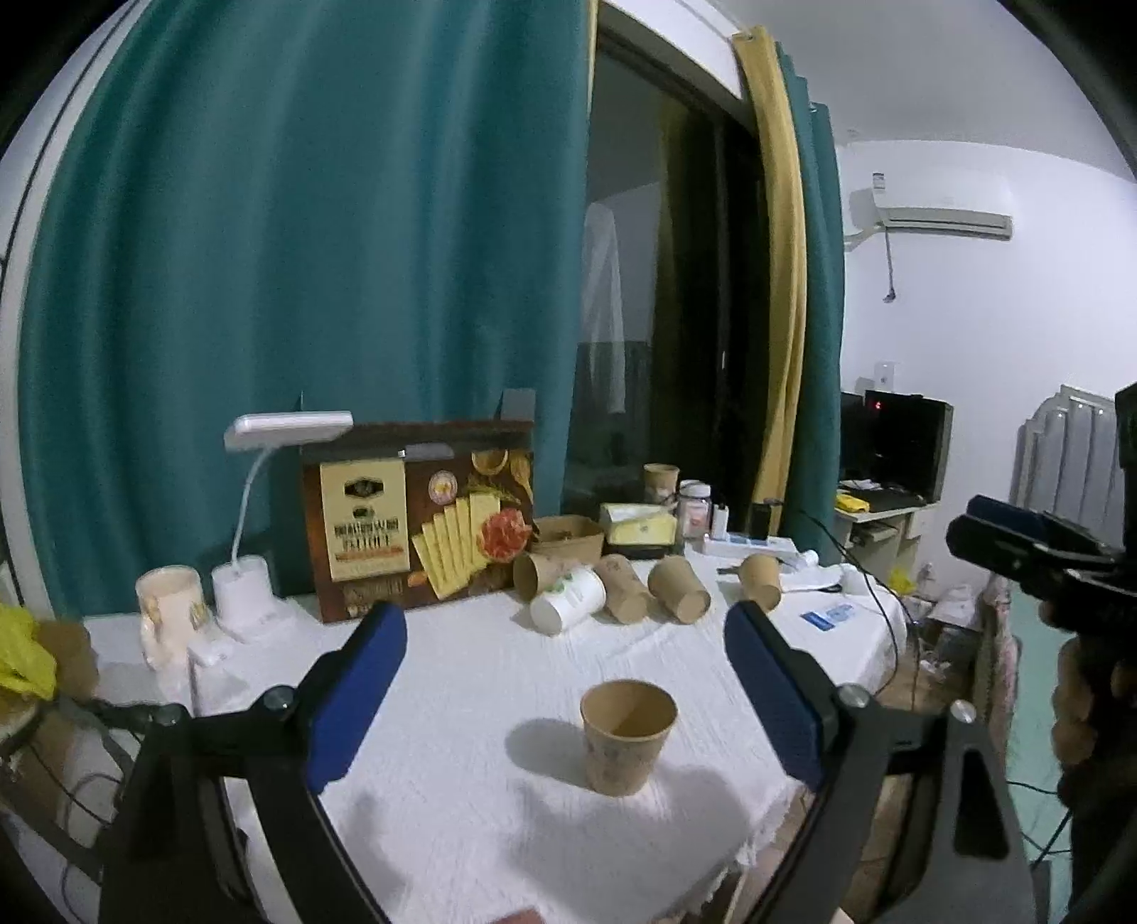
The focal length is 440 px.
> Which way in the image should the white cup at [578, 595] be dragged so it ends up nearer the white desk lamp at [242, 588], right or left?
left
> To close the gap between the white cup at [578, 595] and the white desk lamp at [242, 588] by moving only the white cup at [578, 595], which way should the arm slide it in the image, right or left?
left
